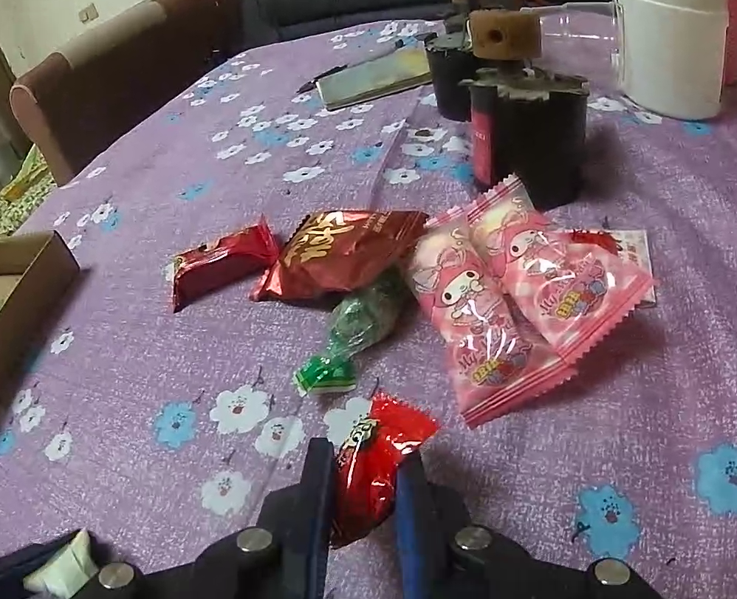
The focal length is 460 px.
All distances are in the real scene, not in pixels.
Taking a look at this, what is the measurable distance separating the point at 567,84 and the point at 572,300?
0.11m

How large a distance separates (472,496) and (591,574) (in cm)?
6.7

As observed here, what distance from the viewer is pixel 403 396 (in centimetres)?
15.9

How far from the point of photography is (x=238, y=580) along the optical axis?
0.06 meters

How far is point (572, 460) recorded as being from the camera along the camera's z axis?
0.415 ft

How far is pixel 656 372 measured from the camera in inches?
5.39

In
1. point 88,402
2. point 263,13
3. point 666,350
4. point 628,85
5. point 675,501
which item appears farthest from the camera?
point 263,13

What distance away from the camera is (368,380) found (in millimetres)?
167

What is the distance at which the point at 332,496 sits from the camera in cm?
9.8

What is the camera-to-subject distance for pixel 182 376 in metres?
0.19

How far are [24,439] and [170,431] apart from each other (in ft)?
0.35

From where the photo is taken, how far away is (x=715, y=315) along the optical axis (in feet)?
0.45

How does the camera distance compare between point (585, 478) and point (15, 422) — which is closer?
point (585, 478)

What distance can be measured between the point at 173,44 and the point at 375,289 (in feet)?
5.30

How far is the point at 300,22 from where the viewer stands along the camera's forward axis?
51.60 inches

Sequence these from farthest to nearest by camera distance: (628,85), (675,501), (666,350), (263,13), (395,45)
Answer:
(263,13) → (395,45) → (628,85) → (666,350) → (675,501)

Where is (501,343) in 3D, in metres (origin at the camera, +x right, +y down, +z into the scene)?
(0.044, 0.014, 0.143)

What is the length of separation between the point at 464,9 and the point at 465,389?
0.32 metres

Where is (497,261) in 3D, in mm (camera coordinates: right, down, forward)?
(49, -15, 168)

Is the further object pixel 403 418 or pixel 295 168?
pixel 295 168

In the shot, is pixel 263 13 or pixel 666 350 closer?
pixel 666 350

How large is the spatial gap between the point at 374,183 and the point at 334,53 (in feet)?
1.12

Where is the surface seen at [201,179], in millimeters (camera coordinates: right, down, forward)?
(-127, -93, 323)
